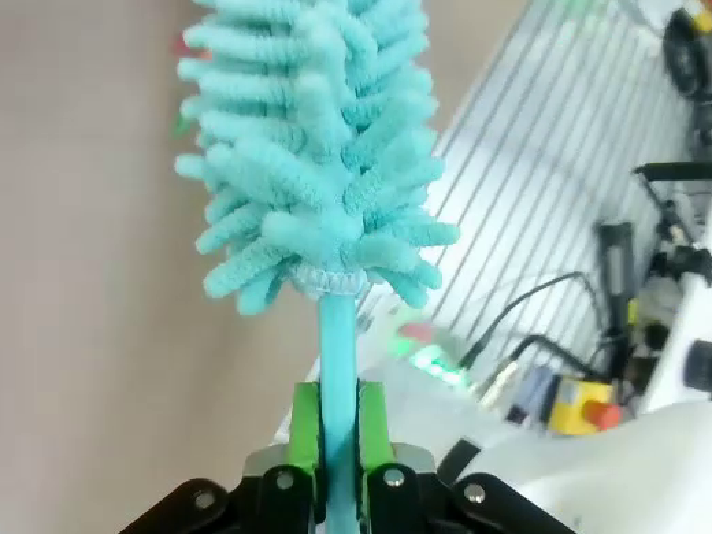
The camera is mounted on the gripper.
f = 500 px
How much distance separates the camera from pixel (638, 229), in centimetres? roughly 70.4 centimetres
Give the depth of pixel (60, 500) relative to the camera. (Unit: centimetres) roughly 27.6 centimetres
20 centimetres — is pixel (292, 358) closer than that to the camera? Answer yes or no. no
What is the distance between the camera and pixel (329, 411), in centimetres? roughly 13.3 centimetres
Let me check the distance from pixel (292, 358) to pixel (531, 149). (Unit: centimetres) roughly 43.3 centimetres
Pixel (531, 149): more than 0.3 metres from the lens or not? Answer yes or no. yes
